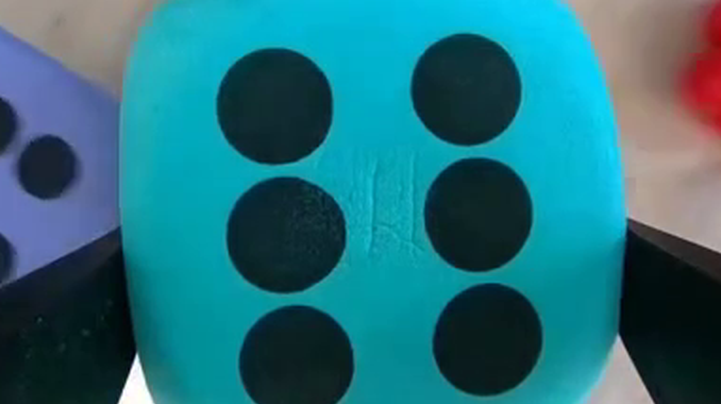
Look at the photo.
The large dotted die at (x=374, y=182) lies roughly 2 centimetres from the fingertips.
